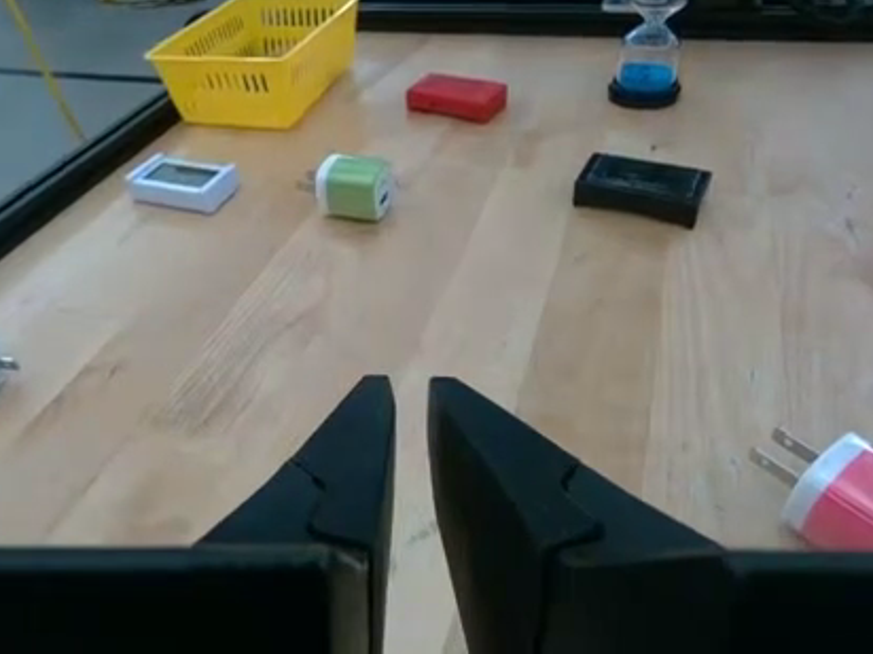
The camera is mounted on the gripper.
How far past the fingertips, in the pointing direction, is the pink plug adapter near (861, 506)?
About 5.9 centimetres
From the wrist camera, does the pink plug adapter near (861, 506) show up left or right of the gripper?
Right
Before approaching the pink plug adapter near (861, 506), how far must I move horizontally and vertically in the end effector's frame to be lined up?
Right: 13.3 centimetres; down: 6.7 centimetres
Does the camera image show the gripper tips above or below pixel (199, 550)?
Above
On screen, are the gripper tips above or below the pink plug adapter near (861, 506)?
Above
